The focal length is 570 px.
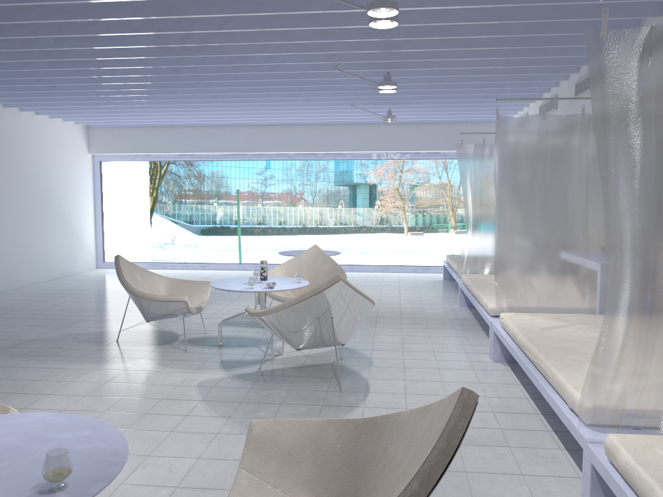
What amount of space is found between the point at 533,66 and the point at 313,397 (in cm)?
369

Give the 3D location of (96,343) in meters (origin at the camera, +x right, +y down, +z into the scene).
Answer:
(-2.00, 0.81, 4.90)

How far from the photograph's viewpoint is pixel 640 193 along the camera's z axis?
208 centimetres

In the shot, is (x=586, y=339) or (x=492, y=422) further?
(x=586, y=339)

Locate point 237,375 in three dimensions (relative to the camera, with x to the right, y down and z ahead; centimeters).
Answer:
(-66, 89, 403)

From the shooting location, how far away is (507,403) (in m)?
3.48

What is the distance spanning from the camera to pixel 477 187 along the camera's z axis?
6462 mm

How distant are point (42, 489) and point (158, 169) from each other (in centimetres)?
1080

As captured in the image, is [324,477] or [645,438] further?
[645,438]

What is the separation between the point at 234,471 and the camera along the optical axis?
2.61 m

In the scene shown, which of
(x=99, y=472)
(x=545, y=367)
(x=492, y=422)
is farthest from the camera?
(x=492, y=422)

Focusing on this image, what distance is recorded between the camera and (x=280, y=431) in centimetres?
196

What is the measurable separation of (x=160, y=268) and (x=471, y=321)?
20.1 feet

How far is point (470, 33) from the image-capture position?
170 inches

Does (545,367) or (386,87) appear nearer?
(545,367)

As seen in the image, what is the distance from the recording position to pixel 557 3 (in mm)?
3590

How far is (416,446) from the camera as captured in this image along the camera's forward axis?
1572 mm

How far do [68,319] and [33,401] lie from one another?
2.55 meters

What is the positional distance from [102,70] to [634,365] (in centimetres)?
543

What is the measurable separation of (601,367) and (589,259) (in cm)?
230

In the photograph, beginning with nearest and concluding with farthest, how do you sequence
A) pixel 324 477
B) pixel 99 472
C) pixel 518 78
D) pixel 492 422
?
pixel 99 472
pixel 324 477
pixel 492 422
pixel 518 78

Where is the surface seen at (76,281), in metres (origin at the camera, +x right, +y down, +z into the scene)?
(-3.81, 0.50, 8.56)

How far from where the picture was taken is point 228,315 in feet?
20.0
